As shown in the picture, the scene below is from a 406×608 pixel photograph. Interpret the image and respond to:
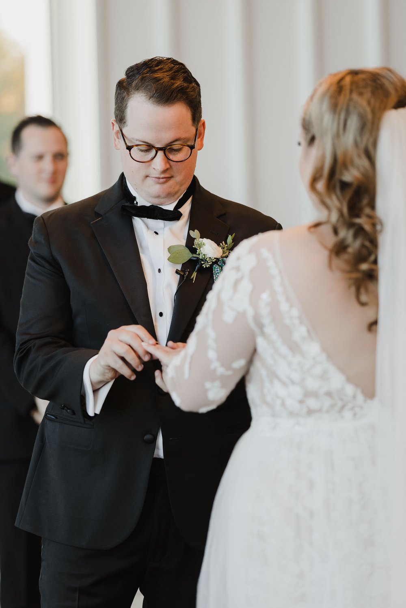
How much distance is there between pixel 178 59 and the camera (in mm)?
3467

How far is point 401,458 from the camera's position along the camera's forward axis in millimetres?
1416

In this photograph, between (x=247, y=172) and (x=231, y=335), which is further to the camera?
(x=247, y=172)

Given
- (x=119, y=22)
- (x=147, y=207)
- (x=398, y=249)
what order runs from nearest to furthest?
(x=398, y=249), (x=147, y=207), (x=119, y=22)

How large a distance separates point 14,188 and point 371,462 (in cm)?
237

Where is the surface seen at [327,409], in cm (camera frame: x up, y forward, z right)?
(-22, 145, 26)

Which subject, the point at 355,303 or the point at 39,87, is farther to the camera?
the point at 39,87

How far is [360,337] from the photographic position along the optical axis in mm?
1407

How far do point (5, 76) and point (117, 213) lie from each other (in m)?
1.76

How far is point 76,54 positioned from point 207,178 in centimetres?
90

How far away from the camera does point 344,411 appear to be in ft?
4.75

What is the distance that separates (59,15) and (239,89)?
0.98m

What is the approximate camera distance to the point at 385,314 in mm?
1376

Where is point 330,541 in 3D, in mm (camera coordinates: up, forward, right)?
(-503, 1446, 269)

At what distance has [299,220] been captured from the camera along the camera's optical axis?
374cm

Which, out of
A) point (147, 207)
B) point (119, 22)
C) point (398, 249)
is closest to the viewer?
point (398, 249)

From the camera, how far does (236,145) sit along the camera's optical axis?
357 cm

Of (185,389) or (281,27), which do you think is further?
(281,27)

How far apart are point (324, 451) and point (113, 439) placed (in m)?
0.66

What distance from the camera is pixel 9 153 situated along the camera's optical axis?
329cm

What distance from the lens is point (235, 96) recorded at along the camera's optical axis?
356 cm

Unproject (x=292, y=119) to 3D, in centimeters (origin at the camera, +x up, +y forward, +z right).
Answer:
(99, 366, 48)

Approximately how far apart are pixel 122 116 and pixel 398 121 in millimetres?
935
